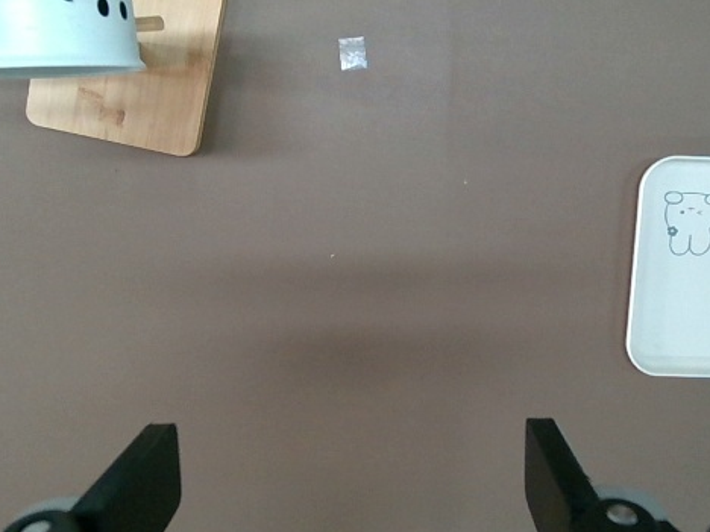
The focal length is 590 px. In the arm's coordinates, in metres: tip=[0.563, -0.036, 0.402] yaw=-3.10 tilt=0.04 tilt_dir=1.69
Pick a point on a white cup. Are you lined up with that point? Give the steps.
White cup: at (32, 0)
Spot straight below the gripper: (381, 223)
Gap right in the picture ≈ -0.152 m
Gap up in the picture ≈ 0.149 m
Picture right, in the arm's axes = (cos(yaw), sin(yaw)) = (cos(-3.10), sin(-3.10)) = (-0.999, -0.042)
Picture up, in the arm's axes = (-sin(yaw), cos(yaw)) = (0.042, -0.999)
Move = gap right × picture right + gap up × picture up = -0.152 × (-0.999, -0.042) + 0.149 × (0.042, -0.999) = (0.158, -0.142) m
New position = tip + move = (0.563, -0.036) + (0.158, -0.142) = (0.721, -0.178) m
Distance to move = √(0.158² + (-0.142)²) = 0.212 m
Lined up (within 0.02 m)? 0.212 ≥ 0.02, so no
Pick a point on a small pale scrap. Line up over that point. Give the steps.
Small pale scrap: at (352, 46)
Spot straight below the gripper: (381, 223)
Gap right in the picture ≈ -0.022 m
Gap up in the picture ≈ 0.168 m
Picture right, in the arm's axes = (cos(yaw), sin(yaw)) = (cos(-3.10), sin(-3.10)) = (-0.999, -0.042)
Picture up, in the arm's axes = (-sin(yaw), cos(yaw)) = (0.042, -0.999)
Move = gap right × picture right + gap up × picture up = -0.022 × (-0.999, -0.042) + 0.168 × (0.042, -0.999) = (0.029, -0.167) m
New position = tip + move = (0.563, -0.036) + (0.029, -0.167) = (0.592, -0.203) m
Distance to move = √(0.029² + (-0.167)²) = 0.169 m
Already lined up (within 0.02 m)? 0.169 ≥ 0.02, so no
